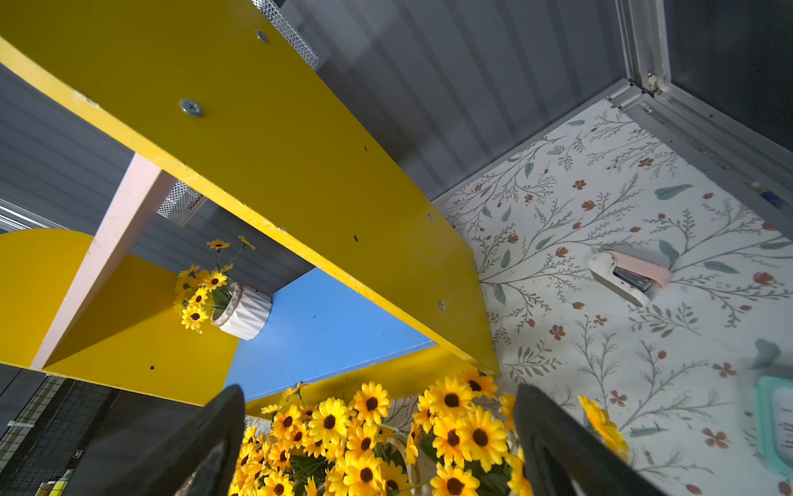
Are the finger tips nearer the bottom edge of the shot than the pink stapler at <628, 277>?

Yes.

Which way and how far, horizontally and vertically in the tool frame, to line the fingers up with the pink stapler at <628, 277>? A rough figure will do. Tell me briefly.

It's 27 cm right and 8 cm down.

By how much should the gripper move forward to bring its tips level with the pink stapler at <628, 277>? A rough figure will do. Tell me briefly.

Roughly 20 cm.

